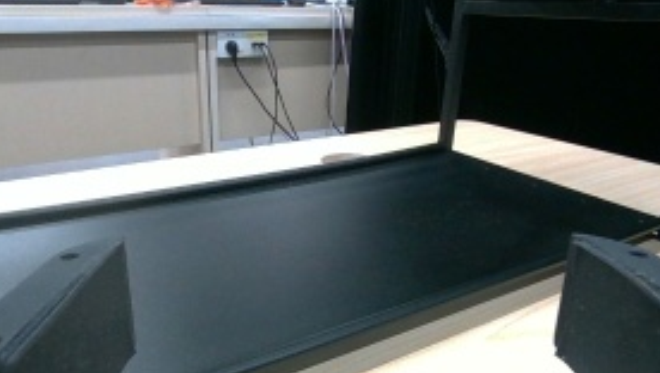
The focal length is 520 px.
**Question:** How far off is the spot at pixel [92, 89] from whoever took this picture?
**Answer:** 135.8 cm, roughly.

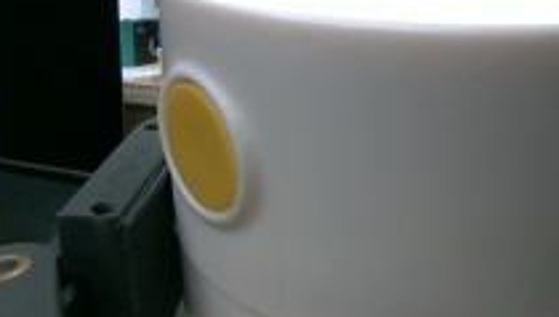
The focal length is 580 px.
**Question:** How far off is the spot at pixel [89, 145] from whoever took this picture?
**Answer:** 127.8 cm, roughly.

